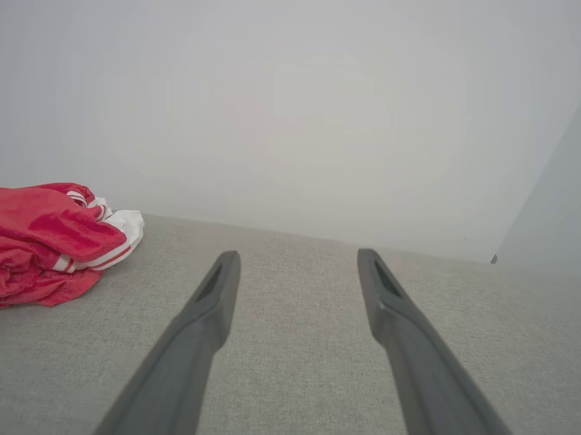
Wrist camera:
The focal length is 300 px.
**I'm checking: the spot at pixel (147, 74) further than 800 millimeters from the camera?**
no

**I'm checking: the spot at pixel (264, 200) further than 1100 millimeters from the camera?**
no

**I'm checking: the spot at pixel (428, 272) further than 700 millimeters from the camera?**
no

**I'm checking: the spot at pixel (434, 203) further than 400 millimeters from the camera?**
yes

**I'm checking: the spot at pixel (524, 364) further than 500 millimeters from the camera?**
no

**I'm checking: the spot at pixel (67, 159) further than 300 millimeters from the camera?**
yes

